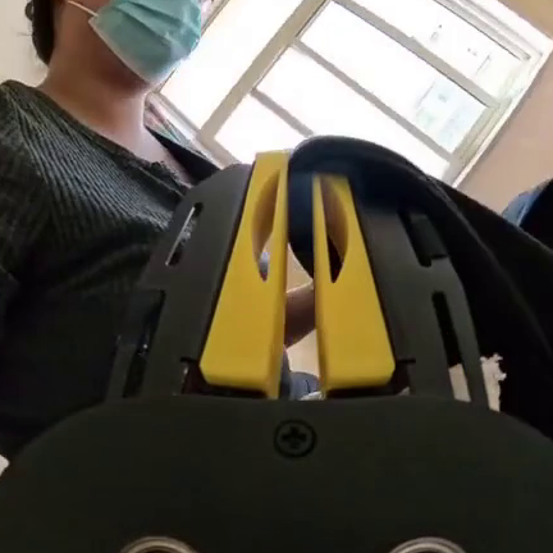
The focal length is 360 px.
Give the depth of point x=115, y=24 relative to the camera. Answer: ~0.26 m.
Estimate, in the real 3D scene, the distance from point x=458, y=155 to point x=204, y=78. Answer: ~1.75 m.
Point x=516, y=44 — depth? Answer: ~1.38 m.
Can you estimate how far point x=525, y=163 is from point x=516, y=44? Answer: ~0.68 m.
In this picture, how far from the camera is point x=204, y=78? Answer: ~2.20 m.
